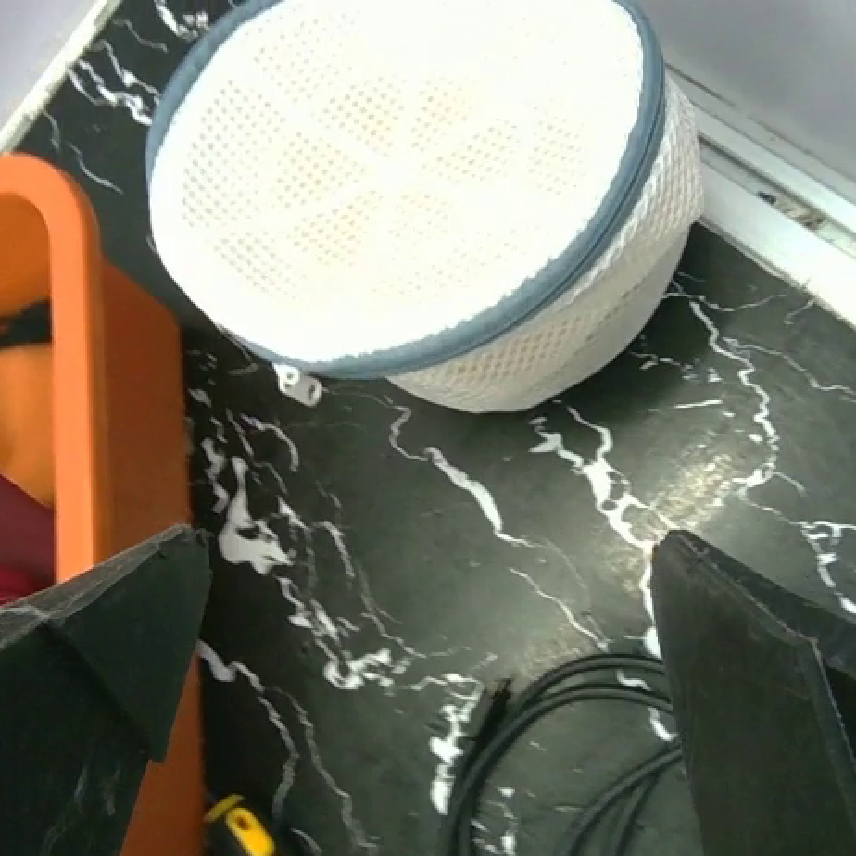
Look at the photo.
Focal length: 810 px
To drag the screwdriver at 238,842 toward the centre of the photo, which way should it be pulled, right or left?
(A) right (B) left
A

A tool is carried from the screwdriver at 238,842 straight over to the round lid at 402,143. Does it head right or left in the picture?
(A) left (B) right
B

